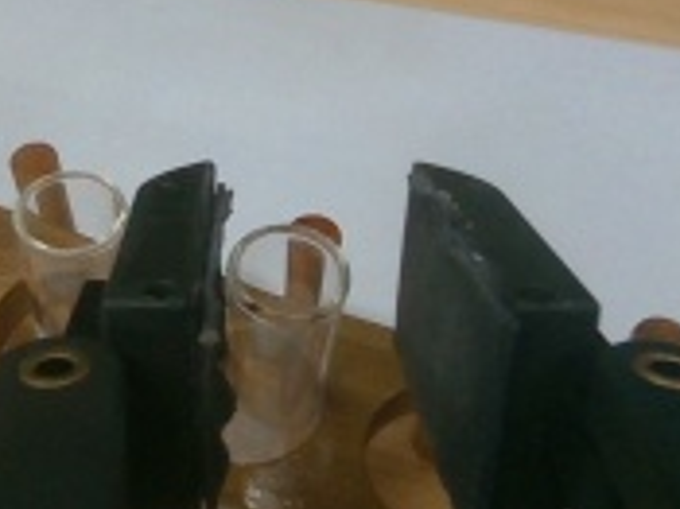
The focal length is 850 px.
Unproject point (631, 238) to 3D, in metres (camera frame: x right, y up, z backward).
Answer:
(0.082, 0.005, -0.254)

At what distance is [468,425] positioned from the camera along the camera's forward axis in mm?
82

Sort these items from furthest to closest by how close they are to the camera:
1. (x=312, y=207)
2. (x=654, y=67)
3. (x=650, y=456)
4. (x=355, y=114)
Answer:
(x=654, y=67)
(x=355, y=114)
(x=312, y=207)
(x=650, y=456)

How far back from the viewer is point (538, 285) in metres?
0.075

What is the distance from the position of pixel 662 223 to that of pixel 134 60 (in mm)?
179

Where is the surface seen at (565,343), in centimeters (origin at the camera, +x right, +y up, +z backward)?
(1.8, -0.7, -7.3)

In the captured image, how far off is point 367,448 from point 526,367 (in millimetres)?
46

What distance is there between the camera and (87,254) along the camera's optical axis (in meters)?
0.091

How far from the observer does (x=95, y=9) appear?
1.014ft

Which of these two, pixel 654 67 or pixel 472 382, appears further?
pixel 654 67

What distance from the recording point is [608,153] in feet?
0.901

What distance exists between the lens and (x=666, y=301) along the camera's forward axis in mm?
241

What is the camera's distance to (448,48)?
0.994ft

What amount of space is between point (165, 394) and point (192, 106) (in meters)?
0.218

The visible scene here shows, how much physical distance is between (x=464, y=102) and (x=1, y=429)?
24.5 cm

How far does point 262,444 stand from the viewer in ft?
0.363

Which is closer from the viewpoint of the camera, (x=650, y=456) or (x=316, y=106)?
(x=650, y=456)

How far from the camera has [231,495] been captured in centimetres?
10.9

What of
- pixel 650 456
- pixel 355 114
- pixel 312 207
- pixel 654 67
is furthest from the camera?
pixel 654 67

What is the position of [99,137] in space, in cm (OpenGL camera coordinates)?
(-7.9, 3.8, -26.8)

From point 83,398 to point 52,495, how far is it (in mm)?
11

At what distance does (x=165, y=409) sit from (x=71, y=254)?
0.025 m
